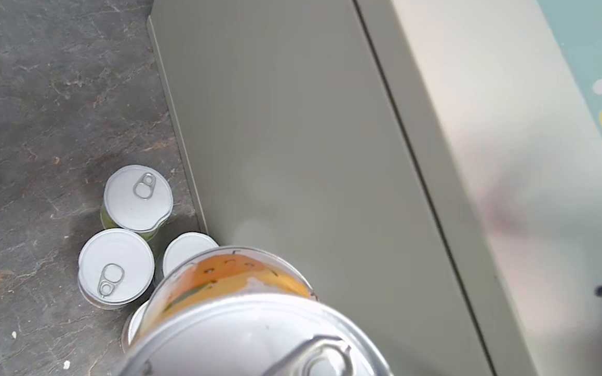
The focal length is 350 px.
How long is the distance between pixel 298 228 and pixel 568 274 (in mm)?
170

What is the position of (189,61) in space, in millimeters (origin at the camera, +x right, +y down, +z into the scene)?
(-137, -142, 423)

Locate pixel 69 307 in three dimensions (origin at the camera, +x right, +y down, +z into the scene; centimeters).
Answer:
(-25.6, 12.4, 34.3)

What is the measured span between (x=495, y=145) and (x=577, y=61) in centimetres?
59.1

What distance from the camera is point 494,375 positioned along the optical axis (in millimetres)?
186

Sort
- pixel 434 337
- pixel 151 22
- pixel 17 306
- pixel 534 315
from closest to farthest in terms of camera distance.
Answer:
pixel 534 315, pixel 434 337, pixel 17 306, pixel 151 22

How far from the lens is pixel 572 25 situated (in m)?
0.669

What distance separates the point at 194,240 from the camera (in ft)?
1.285

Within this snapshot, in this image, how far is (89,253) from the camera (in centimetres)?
32.4

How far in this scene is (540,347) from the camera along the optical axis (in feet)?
0.574

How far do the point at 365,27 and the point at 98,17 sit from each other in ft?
1.451

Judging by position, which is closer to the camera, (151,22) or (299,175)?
(299,175)

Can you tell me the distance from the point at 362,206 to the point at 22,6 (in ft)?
1.651

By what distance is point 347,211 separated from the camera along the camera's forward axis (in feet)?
0.819

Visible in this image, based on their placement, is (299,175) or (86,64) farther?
(86,64)

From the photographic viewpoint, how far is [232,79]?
352mm

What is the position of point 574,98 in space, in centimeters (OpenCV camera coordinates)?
(21.0, -6.3, 31.5)

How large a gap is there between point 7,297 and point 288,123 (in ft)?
1.090

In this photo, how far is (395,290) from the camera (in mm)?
226

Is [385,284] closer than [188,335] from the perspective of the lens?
No

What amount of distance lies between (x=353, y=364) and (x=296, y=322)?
1.7 cm

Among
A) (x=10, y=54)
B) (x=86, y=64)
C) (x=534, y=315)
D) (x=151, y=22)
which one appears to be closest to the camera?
(x=534, y=315)

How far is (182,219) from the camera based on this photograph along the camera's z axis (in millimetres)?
455
